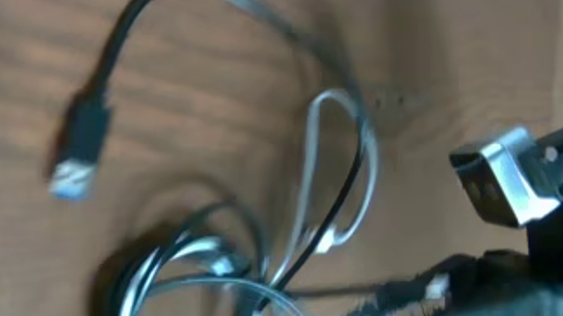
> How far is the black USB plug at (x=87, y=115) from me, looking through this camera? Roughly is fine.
23 cm
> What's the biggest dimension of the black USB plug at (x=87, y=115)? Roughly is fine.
5 cm
